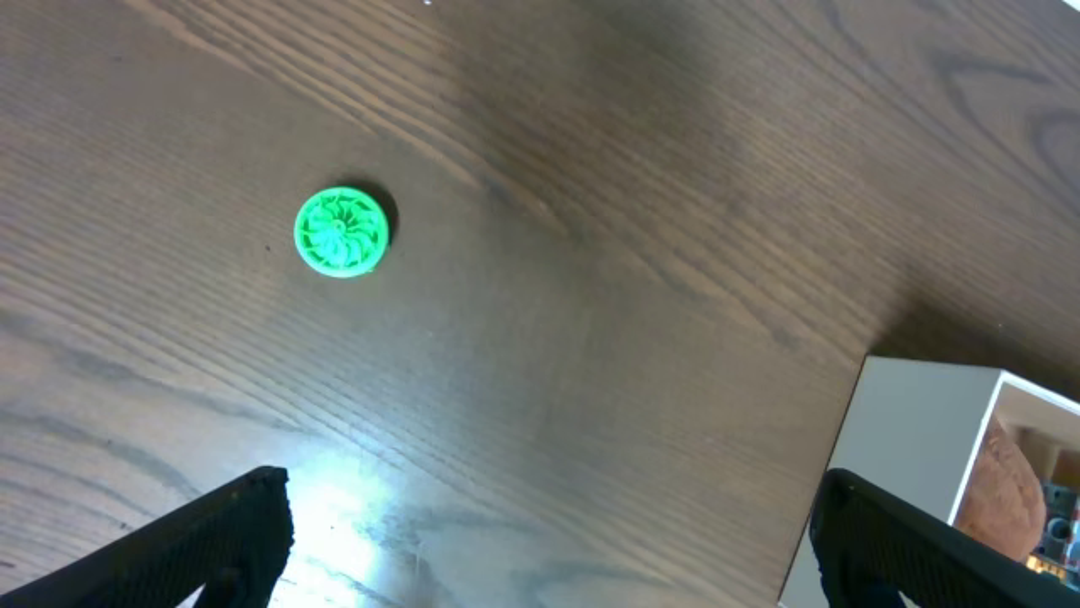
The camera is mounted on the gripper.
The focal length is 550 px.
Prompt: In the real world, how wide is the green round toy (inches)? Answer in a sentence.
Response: The green round toy is approximately 2.1 inches in width.

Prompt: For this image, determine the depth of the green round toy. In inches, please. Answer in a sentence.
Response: Seen from the camera, the green round toy lies at a depth of 12.4 inches.

